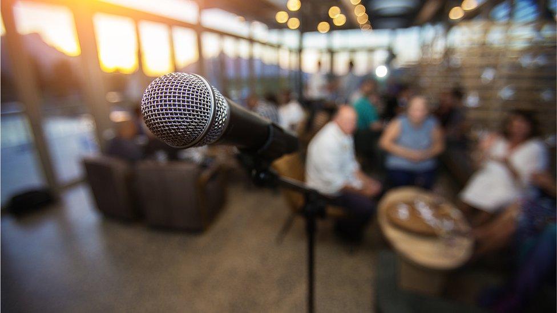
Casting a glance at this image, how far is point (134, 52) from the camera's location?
4738 millimetres

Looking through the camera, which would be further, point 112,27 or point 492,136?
point 112,27

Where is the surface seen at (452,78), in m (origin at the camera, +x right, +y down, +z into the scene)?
(3.61, -1.62, 5.36)

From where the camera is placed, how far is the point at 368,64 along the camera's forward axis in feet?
45.6

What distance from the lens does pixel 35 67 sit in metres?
3.55

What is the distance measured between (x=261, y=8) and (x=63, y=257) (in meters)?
7.71

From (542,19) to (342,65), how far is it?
11928mm

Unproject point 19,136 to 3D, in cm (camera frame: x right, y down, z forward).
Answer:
(-689, -53, 688)

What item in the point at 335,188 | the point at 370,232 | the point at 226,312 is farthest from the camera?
the point at 370,232

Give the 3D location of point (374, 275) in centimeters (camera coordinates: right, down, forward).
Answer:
(84, 104, 226)

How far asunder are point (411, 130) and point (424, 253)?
5.08 feet

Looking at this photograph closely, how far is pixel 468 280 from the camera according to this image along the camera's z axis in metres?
2.19

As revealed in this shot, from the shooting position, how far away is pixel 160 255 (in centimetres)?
256

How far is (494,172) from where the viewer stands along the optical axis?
254cm

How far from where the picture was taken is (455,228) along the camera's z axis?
6.72ft

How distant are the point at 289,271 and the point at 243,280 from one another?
0.41 meters

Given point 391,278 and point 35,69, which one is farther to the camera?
point 35,69

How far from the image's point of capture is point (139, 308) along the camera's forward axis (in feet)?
6.41

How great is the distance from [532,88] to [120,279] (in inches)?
183

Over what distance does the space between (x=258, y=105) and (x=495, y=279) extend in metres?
3.84

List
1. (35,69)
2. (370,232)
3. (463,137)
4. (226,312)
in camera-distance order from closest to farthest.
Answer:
(226,312) → (370,232) → (35,69) → (463,137)

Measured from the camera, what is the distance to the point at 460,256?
1.80 metres

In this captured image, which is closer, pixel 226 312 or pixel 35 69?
pixel 226 312
